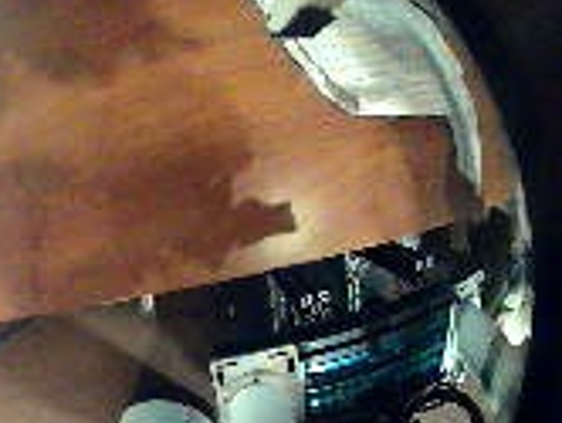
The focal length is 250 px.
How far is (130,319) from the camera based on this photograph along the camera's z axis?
92.5 cm

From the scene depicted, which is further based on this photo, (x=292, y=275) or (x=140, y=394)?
(x=140, y=394)

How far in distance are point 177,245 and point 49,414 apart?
1.726m

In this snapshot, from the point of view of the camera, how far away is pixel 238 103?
11.44 inches

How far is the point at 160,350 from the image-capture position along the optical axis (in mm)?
966

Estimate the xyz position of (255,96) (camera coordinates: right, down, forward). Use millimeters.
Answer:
(-14, -122, 296)

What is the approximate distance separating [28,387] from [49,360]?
0.352 metres

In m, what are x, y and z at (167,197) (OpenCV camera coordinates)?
(-0.117, -0.018, 0.270)

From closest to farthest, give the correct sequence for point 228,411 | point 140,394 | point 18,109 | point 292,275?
point 18,109 < point 228,411 < point 292,275 < point 140,394

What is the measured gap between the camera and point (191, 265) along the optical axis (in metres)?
0.279

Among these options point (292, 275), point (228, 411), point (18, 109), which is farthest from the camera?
point (292, 275)

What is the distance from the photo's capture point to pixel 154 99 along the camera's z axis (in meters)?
0.265

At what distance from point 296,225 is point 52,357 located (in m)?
1.410

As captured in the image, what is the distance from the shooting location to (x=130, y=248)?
0.259m

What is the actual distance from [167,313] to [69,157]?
91.3cm

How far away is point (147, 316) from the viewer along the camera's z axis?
946mm

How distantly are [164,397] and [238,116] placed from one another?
128.2cm

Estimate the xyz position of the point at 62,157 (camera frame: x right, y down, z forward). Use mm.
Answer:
(-237, -84, 233)

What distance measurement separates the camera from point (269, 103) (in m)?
0.300

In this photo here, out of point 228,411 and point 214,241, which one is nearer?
point 214,241

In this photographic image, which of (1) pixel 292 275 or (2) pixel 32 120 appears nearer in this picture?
(2) pixel 32 120

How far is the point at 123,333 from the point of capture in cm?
91.7

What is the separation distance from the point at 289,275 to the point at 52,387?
4.763ft
